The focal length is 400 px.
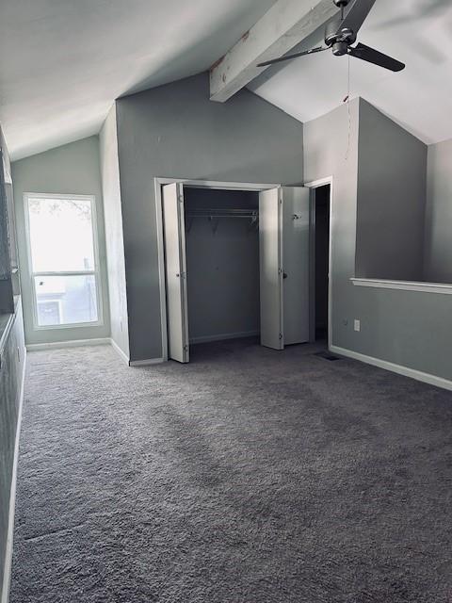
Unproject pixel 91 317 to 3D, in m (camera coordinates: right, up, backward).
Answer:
(-1.89, -0.22, -5.64)

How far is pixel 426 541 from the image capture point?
1707mm

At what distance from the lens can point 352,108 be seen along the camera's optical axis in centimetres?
432

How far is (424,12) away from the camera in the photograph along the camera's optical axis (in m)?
2.93

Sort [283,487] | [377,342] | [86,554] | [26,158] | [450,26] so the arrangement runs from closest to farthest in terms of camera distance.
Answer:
[86,554] → [283,487] → [450,26] → [377,342] → [26,158]

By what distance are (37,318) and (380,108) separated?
16.0 ft

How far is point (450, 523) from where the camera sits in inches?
71.5

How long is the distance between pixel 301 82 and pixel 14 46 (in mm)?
3077

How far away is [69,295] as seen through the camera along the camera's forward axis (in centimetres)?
548

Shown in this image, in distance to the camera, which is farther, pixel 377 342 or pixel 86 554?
pixel 377 342

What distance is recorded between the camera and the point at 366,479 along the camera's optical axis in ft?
7.13

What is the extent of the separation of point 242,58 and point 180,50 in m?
0.61

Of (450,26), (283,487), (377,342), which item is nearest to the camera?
(283,487)

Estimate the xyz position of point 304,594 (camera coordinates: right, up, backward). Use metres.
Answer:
(0.29, -1.06, -1.45)

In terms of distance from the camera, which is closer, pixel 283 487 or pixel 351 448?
pixel 283 487

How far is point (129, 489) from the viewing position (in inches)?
84.1

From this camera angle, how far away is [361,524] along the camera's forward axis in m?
1.82

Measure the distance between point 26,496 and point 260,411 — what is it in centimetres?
167

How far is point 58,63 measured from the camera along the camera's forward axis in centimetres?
273

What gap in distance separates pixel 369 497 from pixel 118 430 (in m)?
1.74

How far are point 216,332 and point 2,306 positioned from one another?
3.19 meters

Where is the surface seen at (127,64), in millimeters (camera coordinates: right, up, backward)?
(-808, 1944, -3287)

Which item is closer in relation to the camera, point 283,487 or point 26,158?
point 283,487
